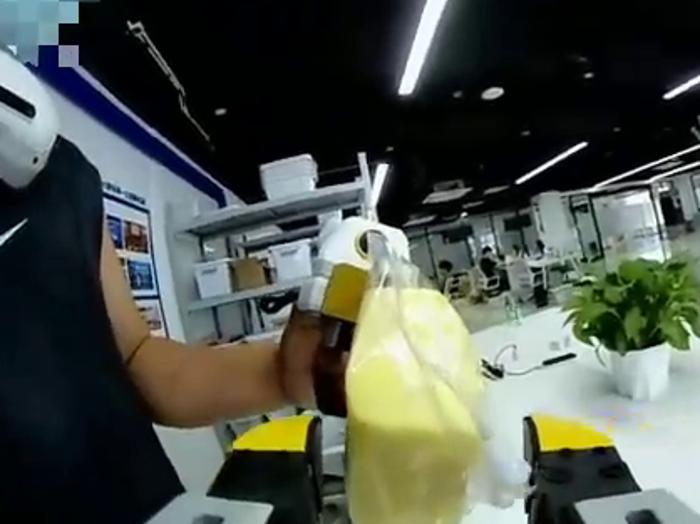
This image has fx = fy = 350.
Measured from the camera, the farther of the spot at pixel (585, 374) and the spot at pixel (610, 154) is the spot at pixel (610, 154).
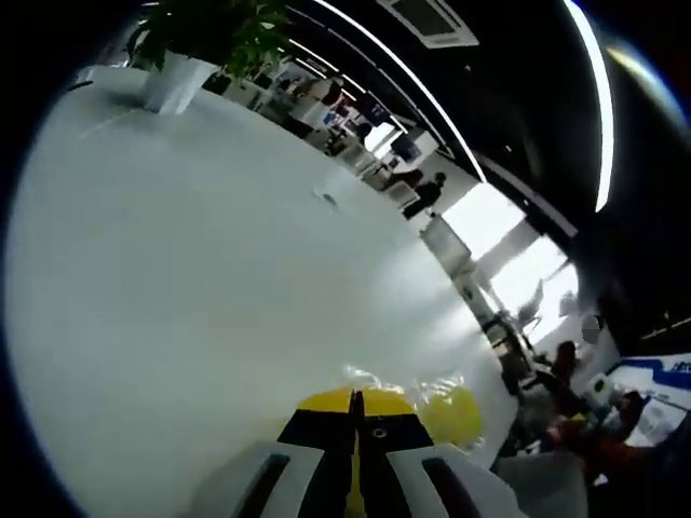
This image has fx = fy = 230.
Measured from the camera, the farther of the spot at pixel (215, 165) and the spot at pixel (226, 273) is the spot at pixel (215, 165).
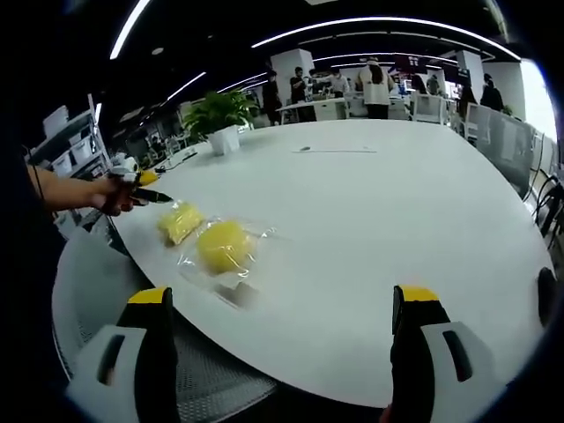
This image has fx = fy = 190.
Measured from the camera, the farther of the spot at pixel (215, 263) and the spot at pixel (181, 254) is the spot at pixel (181, 254).
